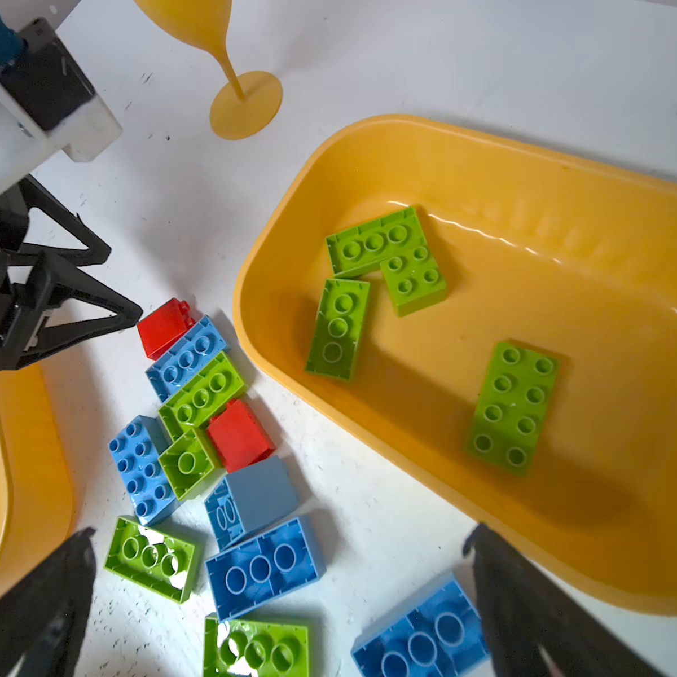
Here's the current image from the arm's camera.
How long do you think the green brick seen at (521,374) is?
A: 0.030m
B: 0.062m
B
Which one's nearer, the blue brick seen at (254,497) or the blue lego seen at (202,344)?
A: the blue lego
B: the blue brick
B
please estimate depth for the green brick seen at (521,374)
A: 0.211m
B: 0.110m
A
